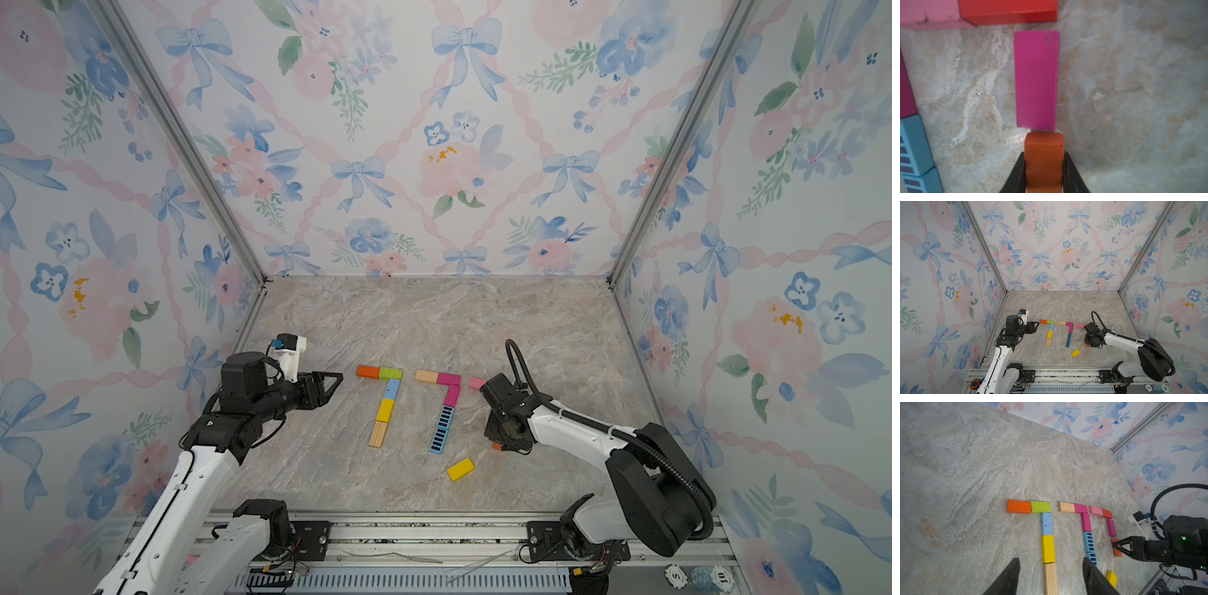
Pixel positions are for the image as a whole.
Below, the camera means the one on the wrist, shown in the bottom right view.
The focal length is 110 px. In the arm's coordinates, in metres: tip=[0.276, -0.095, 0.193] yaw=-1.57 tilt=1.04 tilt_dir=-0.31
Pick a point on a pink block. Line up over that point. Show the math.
Pink block: at (1096, 510)
Going straight down, the gripper lands at: (1013, 562)
Error right in the picture: about 0.285 m
Error up in the picture: about 0.166 m
Picture right, in the arm's axes = (cos(yaw), sin(yaw)) = (cos(-1.57), sin(-1.57)) = (0.001, -1.000)
Picture up, in the arm's axes = (-sin(yaw), cos(yaw)) = (1.000, 0.001)
Move = error right * picture right + error up * picture up = 0.285 * (0.001, -1.000) + 0.166 * (1.000, 0.001) = (0.166, -0.285) m
Target = tip + move = (0.276, -0.095) + (0.166, -0.285) = (0.442, -0.380) m
Distance to move = sqrt(0.166^2 + (-0.285)^2) = 0.330 m
Lined up before moving (within 0.02 m)? 0.330 >= 0.02, so no
